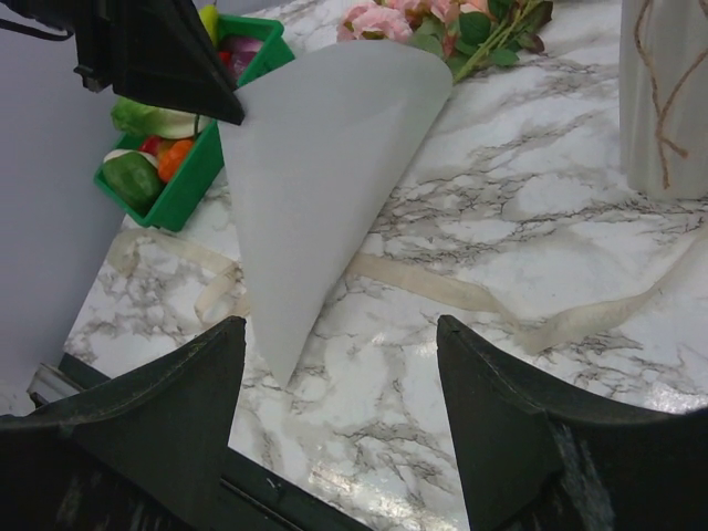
The extra depth of the point at x=123, y=316 over the point at x=456, y=18 is 18.8 cm.
The direct distance between the point at x=123, y=316 and the point at x=106, y=94 works out to 40.2 cm.
Seen from the camera, the point at x=612, y=66 lies at a depth of 42.2 cm.
The camera depth at the point at x=106, y=94 is 76.3 cm.
From where the picture was taken, the point at x=344, y=129 is about 39.0 cm away.
Checking the point at x=146, y=379 against the point at x=173, y=96, the farther from the camera turns out to be the point at x=173, y=96.
Measured point to point, the point at x=173, y=96 and the point at x=146, y=379 are 27.3 cm apart.
